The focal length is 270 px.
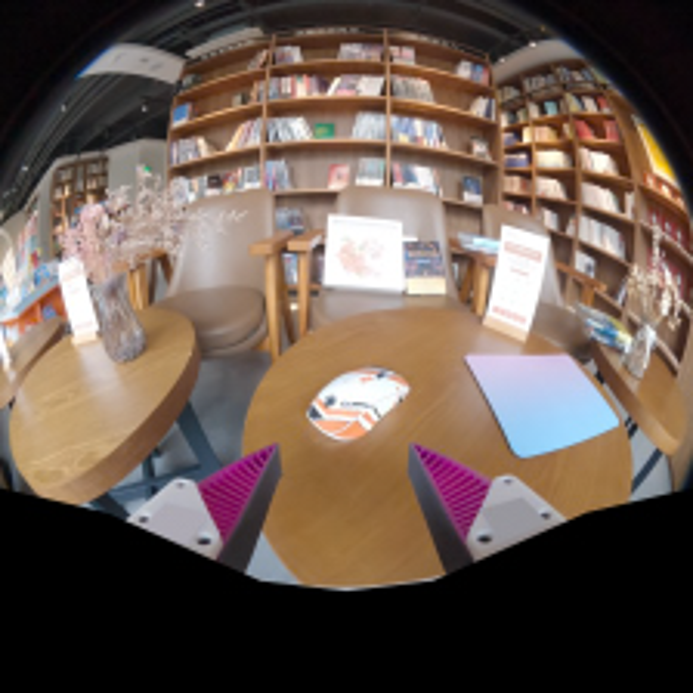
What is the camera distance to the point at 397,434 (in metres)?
0.28

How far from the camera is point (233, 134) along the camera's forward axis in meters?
1.49

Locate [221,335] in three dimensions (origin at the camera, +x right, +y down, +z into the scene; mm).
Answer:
(-340, -26, 680)

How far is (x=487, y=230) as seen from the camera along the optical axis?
0.94 metres

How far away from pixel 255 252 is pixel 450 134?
1955 millimetres

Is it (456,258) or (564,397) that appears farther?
(456,258)

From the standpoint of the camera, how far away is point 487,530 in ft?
0.21

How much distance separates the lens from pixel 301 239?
75.2 cm

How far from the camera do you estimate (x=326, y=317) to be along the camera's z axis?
74.0cm

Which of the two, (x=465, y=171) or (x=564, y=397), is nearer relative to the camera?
(x=564, y=397)

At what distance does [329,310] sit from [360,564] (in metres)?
0.68

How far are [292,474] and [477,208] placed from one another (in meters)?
2.34

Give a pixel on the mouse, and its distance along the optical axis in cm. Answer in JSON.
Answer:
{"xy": [360, 403], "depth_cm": 27.3}

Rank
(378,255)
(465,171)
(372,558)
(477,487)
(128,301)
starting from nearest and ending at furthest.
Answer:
(477,487)
(372,558)
(128,301)
(378,255)
(465,171)

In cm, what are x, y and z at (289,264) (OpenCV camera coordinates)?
(-37.6, -52.9, 169.5)

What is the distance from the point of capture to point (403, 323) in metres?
0.51

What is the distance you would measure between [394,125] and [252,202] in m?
1.20

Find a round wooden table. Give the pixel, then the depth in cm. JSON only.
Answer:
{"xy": [295, 465], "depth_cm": 23.9}

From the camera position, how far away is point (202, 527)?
0.217ft
